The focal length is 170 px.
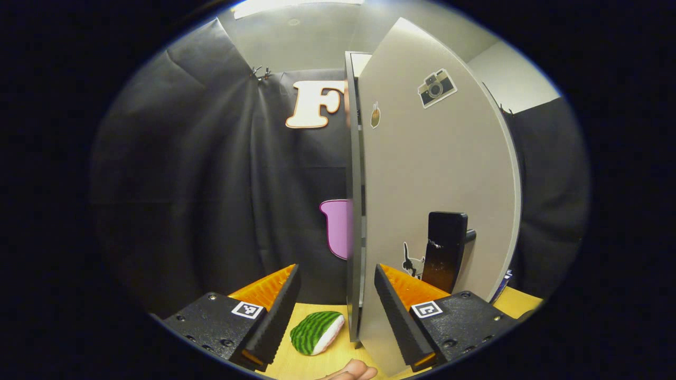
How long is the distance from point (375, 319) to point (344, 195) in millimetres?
499

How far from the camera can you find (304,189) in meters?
0.653

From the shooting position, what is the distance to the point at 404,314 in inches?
2.41

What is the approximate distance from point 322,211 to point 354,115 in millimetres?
439

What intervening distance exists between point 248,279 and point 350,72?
0.803m

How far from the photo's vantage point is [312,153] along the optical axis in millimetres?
649

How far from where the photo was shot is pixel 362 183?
12.04 inches

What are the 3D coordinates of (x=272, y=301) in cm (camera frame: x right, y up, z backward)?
(-4.0, -7.5, -7.8)

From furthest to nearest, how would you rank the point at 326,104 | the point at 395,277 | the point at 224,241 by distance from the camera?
1. the point at 326,104
2. the point at 224,241
3. the point at 395,277

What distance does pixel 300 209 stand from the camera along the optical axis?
0.654 metres

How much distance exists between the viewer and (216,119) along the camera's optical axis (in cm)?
39.6

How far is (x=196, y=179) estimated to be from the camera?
1.117ft

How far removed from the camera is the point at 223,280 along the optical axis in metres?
0.375

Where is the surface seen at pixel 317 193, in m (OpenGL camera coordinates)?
(-0.079, -0.002, -0.653)

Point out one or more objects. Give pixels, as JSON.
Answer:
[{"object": "green-striped watermelon-slice toy", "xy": [314, 331]}, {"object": "black handle", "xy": [444, 249]}, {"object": "yellow bench", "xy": [327, 364]}]

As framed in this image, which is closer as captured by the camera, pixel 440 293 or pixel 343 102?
pixel 440 293

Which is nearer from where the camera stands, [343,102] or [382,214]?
[382,214]

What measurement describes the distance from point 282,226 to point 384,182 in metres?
0.519
